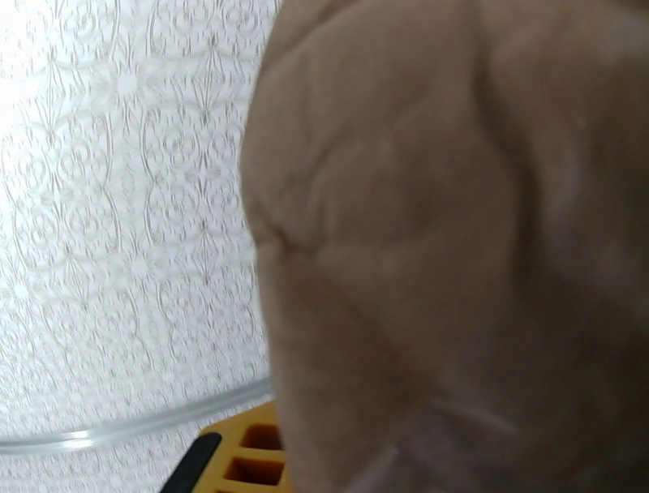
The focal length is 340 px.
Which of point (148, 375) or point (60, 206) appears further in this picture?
point (148, 375)

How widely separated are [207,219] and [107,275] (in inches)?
6.74

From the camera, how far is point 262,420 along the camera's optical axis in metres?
0.068

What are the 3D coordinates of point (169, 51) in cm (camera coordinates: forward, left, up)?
(30.9, 19.8, 21.2)

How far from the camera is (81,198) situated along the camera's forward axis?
320 millimetres

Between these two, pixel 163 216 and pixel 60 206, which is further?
pixel 163 216

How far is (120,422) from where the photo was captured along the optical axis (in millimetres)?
480

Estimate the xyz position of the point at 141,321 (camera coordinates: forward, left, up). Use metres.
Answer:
(0.447, 0.309, -0.133)

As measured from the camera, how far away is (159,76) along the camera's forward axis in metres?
0.319

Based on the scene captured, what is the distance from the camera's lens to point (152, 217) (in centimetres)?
39.6

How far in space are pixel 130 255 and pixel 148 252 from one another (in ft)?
0.094

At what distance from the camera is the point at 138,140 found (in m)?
0.340

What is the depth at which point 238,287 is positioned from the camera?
1.754 ft

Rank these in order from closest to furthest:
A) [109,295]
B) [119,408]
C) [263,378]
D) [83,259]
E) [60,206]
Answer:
1. [60,206]
2. [83,259]
3. [109,295]
4. [119,408]
5. [263,378]

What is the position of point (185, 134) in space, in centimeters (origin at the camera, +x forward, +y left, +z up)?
(37.5, 19.1, 12.5)

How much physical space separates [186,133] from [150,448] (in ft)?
1.903

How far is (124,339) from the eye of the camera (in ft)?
1.441

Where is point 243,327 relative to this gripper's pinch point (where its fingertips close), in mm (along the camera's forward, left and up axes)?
(493, 177, -116)

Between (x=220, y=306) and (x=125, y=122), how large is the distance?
12.99 inches

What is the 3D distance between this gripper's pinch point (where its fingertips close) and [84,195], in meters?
0.404

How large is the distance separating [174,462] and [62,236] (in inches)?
17.96

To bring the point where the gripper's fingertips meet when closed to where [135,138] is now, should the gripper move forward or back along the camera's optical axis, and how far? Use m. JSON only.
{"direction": "forward", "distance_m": 0.246}

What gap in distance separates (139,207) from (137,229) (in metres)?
0.032

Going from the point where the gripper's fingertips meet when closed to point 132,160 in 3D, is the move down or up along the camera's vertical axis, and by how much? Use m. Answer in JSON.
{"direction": "up", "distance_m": 0.138}

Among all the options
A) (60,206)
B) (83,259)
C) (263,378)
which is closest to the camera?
(60,206)

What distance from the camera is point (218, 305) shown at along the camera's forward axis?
52.7cm
